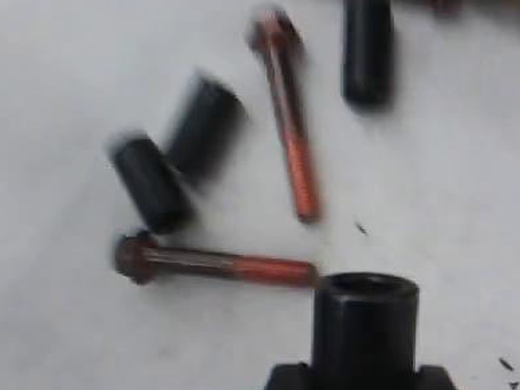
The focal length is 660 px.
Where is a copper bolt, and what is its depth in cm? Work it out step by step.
Position in the image: (275, 39)
Edges: (267, 13), (320, 205)
Apparent size = sqrt((320 - 267)^2 + (205 - 13)^2) = 199 px
Real size ≈ 8.0 cm
Depth = focal length * real size / apparent size = 660 * 8.0 / 199 = 26.5 cm
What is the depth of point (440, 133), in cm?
25.1
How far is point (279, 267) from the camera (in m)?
0.243
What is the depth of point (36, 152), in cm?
28.7
